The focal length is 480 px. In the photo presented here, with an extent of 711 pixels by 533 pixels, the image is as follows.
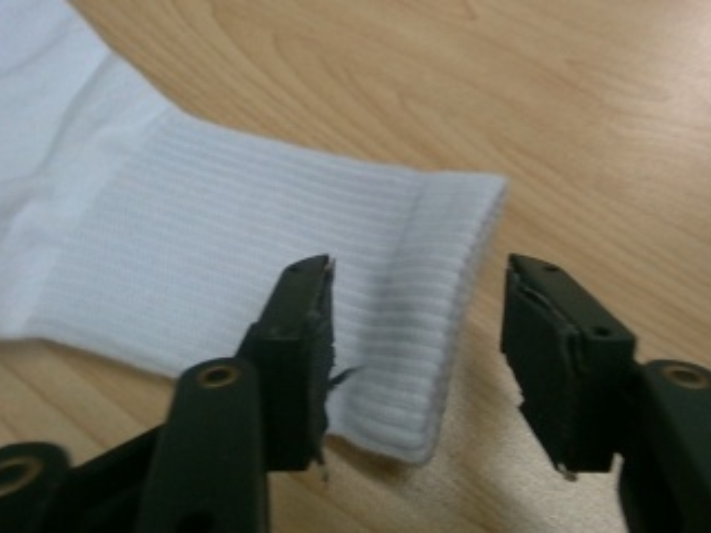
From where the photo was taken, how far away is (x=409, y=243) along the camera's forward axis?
113 millimetres

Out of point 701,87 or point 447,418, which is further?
point 701,87

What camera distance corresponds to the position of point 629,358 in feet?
0.227

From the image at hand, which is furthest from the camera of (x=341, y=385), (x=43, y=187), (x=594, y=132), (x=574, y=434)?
(x=594, y=132)

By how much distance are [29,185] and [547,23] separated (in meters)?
0.177

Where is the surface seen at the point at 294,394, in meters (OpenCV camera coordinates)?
(-0.009, 0.019, 0.072)

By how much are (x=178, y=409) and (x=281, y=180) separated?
0.081 m

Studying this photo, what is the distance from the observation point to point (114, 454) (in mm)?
65

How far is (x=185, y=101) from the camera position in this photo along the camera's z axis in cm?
16.1

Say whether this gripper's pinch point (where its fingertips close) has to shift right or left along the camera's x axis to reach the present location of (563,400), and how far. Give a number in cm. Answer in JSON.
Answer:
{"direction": "right", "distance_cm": 1.8}

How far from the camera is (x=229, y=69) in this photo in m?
0.167

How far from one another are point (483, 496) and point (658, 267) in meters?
0.079

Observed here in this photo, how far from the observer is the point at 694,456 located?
0.052 metres

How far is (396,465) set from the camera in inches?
4.34

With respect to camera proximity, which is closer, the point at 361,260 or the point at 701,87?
the point at 361,260

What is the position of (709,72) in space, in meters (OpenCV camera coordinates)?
(0.124, -0.068, 0.162)

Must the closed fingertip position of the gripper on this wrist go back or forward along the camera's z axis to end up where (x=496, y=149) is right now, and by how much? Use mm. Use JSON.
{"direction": "forward", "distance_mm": 37}

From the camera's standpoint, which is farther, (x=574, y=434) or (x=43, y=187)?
(x=43, y=187)

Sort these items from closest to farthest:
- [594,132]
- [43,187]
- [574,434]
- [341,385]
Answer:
[574,434]
[341,385]
[43,187]
[594,132]

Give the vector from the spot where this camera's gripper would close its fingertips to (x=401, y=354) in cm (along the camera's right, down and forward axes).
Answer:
(-0.4, 1.0, -1.1)

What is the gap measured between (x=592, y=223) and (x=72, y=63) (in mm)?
169

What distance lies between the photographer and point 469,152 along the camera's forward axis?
149 millimetres

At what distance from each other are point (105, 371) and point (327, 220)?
6.7 cm

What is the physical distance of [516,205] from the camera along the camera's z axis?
0.140 m

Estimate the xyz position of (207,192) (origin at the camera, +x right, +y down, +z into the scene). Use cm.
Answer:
(-3.9, -2.0, 13.1)

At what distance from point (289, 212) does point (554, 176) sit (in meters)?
0.081

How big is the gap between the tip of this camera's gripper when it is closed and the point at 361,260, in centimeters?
1.7
